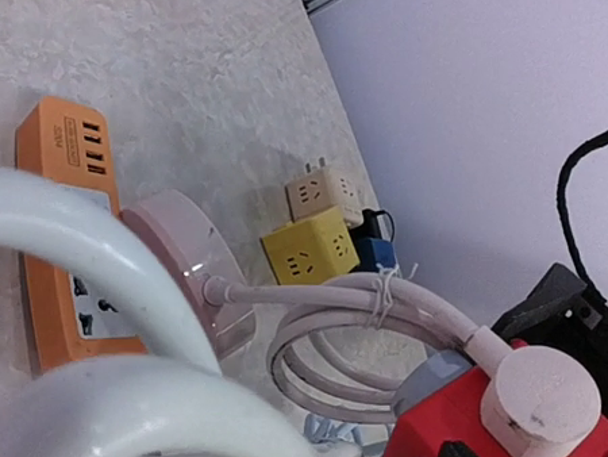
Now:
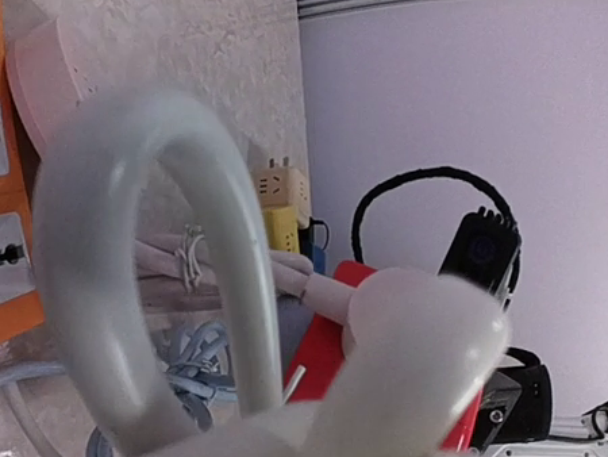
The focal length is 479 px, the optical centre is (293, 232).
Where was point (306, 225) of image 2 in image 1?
[359, 221]
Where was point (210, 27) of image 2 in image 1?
[199, 54]
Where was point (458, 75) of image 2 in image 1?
[485, 17]
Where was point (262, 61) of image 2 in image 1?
[274, 68]
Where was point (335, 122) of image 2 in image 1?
[378, 104]
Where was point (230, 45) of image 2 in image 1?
[229, 64]
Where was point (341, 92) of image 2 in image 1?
[375, 72]
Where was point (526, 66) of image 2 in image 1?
out of view
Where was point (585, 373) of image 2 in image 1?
out of view
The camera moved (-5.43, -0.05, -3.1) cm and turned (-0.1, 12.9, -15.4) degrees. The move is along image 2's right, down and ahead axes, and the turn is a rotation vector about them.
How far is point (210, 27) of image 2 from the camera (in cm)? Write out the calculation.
Same point in image 1: (199, 54)
Lens distortion: too large to triangulate
Depth ≈ 44.5 cm
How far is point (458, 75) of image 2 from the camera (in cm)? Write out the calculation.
Same point in image 1: (485, 17)
Lens distortion: too large to triangulate
Depth ≈ 77.0 cm
